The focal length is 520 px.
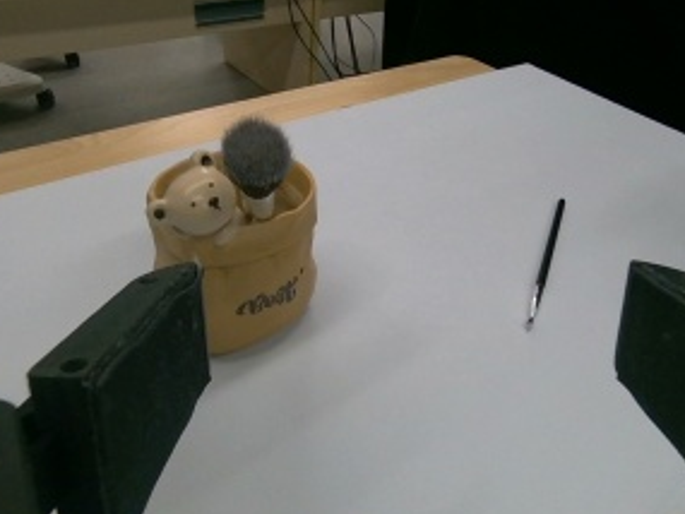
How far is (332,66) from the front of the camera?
1.856 m

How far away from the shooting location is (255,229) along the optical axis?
227mm

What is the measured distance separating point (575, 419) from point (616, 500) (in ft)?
0.133

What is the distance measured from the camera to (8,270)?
0.992 feet

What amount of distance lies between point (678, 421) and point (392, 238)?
0.273 metres

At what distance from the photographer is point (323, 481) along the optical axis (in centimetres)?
22.1

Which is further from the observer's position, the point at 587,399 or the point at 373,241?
the point at 373,241

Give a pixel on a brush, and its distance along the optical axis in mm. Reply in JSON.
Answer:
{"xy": [258, 159], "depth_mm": 172}

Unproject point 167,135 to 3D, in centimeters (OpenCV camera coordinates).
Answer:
(-15.7, -10.9, 47.3)

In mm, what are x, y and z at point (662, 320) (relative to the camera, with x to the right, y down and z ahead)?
(53, 11, 84)

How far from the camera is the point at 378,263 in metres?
0.332

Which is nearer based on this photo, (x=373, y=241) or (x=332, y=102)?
(x=373, y=241)

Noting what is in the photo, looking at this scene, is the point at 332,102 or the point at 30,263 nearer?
the point at 30,263

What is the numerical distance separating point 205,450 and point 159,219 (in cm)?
10.2

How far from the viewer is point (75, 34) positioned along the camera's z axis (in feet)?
4.210

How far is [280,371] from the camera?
26.3 cm

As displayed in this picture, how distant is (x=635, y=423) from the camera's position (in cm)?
25.3
